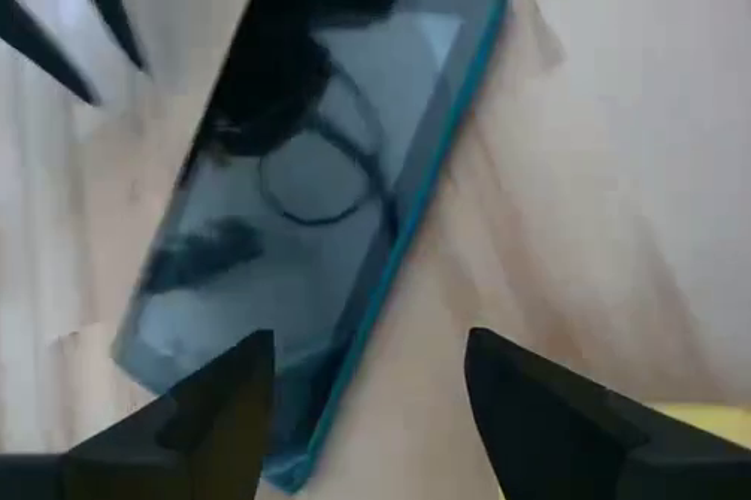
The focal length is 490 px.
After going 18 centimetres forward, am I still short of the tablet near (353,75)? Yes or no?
No.
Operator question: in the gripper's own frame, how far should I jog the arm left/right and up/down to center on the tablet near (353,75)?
Left: 0.2 centimetres, then up: 6.1 centimetres.
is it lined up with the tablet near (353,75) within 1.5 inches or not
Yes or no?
No.
